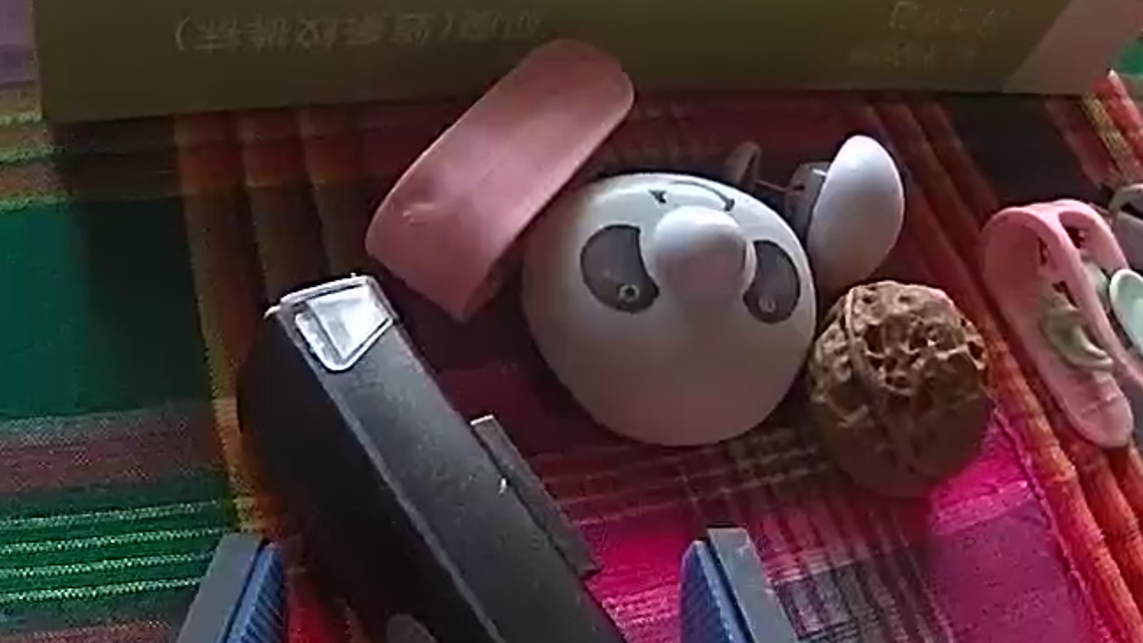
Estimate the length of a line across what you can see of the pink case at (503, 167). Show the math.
Real size: about 1.8 cm
Edges: (449, 127), (550, 203)
Size in pixels = sqrt((550 - 449)^2 + (203 - 127)^2) = 126 px
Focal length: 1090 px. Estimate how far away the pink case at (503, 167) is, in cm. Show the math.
Depth = focal length * real size / size in pixels = 1090 * 1.8 / 126 = 15.6 cm
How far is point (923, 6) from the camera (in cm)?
19.4
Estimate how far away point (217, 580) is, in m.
0.106
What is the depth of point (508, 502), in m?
0.116
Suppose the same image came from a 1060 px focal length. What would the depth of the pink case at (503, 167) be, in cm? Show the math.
Depth = focal length * real size / size in pixels = 1060 * 1.8 / 126 = 15.1 cm
